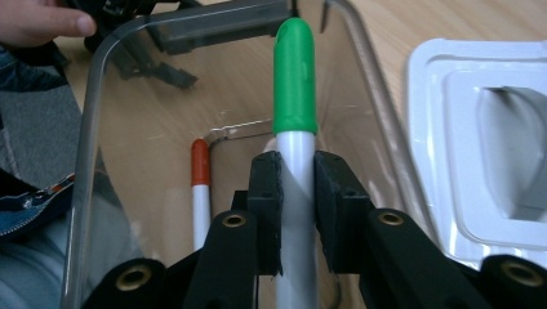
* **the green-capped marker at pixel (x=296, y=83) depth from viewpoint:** 4.4in.
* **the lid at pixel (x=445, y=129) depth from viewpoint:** 10.1in.
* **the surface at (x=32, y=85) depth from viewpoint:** 12.7in.
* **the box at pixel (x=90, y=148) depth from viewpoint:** 5.9in.
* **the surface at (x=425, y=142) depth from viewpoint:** 10.0in.
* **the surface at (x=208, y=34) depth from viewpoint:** 7.3in.
